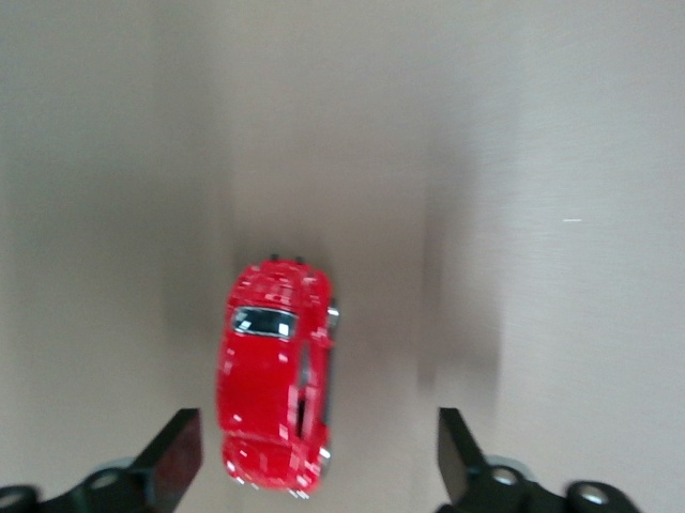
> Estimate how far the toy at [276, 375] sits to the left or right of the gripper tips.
Left 15 mm.
